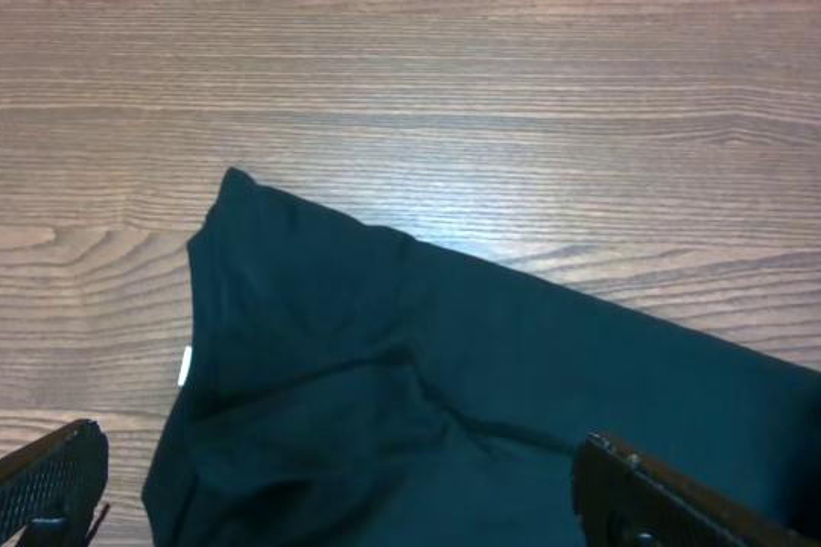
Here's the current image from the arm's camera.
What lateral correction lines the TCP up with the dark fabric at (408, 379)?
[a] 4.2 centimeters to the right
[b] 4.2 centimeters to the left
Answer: a
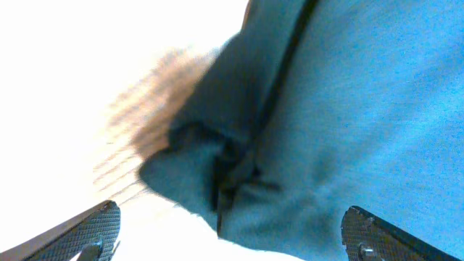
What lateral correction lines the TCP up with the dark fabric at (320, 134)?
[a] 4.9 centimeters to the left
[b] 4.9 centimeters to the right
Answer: b
